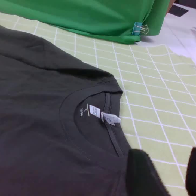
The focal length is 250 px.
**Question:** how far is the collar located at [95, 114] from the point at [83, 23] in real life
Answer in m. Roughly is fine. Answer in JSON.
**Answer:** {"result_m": 0.31}

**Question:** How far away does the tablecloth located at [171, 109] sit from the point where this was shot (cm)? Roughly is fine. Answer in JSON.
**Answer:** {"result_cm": 42}

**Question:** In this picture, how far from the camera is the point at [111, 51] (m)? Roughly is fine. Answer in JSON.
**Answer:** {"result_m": 0.53}

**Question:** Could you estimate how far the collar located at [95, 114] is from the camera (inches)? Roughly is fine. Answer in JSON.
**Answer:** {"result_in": 13}

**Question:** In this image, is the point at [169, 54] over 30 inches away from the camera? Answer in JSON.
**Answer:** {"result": false}

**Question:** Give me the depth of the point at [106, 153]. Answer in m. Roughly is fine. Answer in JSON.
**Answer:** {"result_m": 0.29}

